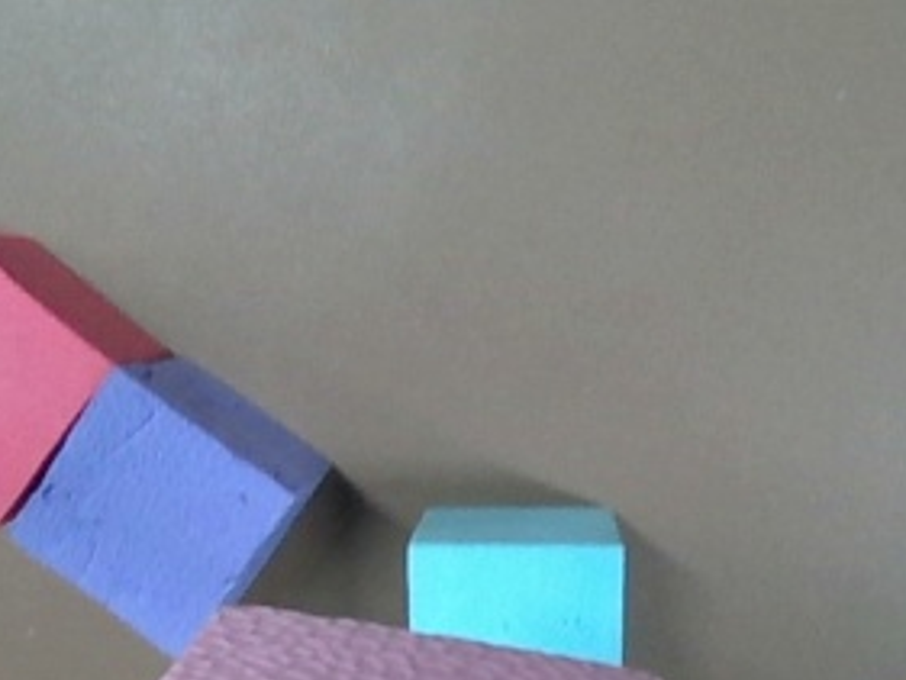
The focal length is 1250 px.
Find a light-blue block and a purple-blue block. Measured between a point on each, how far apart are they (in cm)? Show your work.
Light-blue block: at (530, 578), depth ≈ 34.2 cm
Purple-blue block: at (172, 488), depth ≈ 34.4 cm
Offset in the image plane ≈ 10.1 cm
Depth offset = 34.4 − 34.2 = 0.2 cm
Total distance = √(offset in the image plane² + depth offset²) = √(10.1² + 0.2²) = 10.1 cm
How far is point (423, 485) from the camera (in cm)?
40.2
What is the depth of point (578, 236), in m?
0.384
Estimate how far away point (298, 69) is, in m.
0.380
